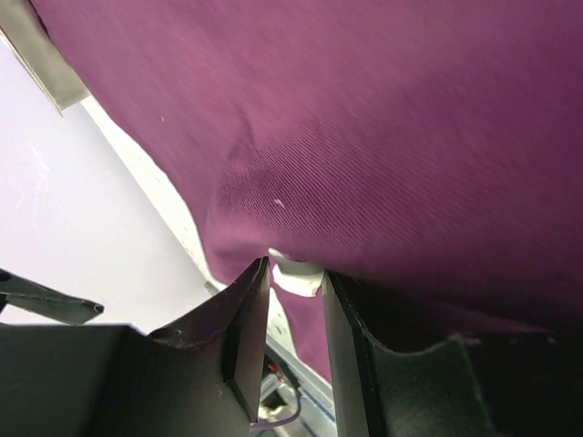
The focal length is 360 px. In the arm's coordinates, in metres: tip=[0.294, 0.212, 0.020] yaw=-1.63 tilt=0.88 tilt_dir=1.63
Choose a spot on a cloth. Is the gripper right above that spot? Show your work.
Cloth: pixel (392, 143)
Spot straight below the gripper: (295, 267)
Offset right in the image ≈ 0.023 m
Offset up in the image ≈ 0.080 m
Image right, in the arm's axes = (cos(yaw), sin(yaw)) = (cos(-1.63), sin(-1.63)) = (-0.059, -0.998)
Image up, in the arm's axes = (-sin(yaw), cos(yaw)) = (0.998, -0.059)
Move = offset right × image right + offset up × image up = 0.023 × (-0.059, -0.998) + 0.080 × (0.998, -0.059) = (0.078, -0.028) m
Target = tip + move = (0.294, 0.212) + (0.078, -0.028) = (0.372, 0.184) m
Length of the move = √(0.078² + (-0.028)²) = 0.083 m
Lined up (within 0.02 m)? 0.083 ≥ 0.02, so no
